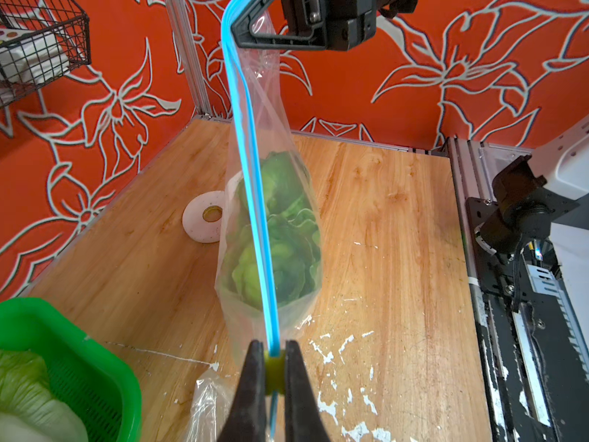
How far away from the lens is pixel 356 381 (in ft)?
1.108

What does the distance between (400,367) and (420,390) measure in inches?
1.20

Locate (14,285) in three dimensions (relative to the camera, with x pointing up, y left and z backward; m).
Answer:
(-0.106, 0.489, -0.404)

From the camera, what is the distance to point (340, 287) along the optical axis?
41.5cm

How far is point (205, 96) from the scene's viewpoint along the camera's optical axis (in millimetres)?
767

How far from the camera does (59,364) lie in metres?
0.325

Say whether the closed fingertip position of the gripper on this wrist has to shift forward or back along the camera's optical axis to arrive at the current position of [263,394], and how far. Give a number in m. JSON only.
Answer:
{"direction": "back", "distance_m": 0.026}

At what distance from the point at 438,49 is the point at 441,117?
0.151 meters

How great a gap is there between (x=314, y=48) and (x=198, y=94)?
2.215ft

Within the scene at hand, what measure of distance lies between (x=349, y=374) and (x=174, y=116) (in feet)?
2.385

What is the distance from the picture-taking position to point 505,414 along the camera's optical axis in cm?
32.1

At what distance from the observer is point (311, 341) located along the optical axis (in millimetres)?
365

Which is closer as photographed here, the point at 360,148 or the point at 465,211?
the point at 465,211

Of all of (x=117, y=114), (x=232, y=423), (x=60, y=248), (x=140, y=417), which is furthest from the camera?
(x=117, y=114)

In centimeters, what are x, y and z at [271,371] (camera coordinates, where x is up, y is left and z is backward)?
(-4.7, 0.8, -8.4)

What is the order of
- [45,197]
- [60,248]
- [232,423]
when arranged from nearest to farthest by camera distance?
[232,423] → [45,197] → [60,248]

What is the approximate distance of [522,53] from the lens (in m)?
0.510

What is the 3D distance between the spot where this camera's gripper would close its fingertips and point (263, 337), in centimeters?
8.0

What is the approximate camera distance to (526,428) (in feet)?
1.029

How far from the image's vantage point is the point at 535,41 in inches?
19.39

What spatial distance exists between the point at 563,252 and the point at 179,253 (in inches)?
26.59

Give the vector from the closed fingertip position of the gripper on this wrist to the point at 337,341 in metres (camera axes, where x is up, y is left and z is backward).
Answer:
(-0.114, -0.067, -0.270)

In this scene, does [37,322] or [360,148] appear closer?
[37,322]

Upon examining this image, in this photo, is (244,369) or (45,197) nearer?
(244,369)

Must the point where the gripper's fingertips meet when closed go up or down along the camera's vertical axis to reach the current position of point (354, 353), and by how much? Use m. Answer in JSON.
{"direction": "down", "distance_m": 0.125}

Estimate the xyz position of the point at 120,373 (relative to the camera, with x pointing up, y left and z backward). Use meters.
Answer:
(-0.149, 0.182, -0.251)

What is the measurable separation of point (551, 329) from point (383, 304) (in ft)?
0.753
